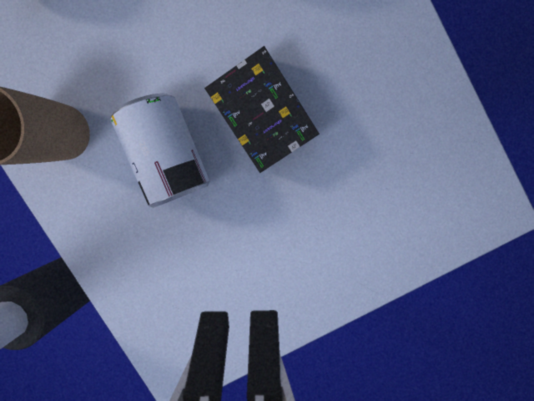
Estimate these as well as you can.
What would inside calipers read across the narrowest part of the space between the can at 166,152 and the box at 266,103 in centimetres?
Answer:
about 3.7 centimetres
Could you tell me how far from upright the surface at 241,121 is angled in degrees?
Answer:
about 90 deg
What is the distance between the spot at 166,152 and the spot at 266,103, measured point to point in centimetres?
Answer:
about 11.7 centimetres
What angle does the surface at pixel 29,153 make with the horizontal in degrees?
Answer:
about 89 deg
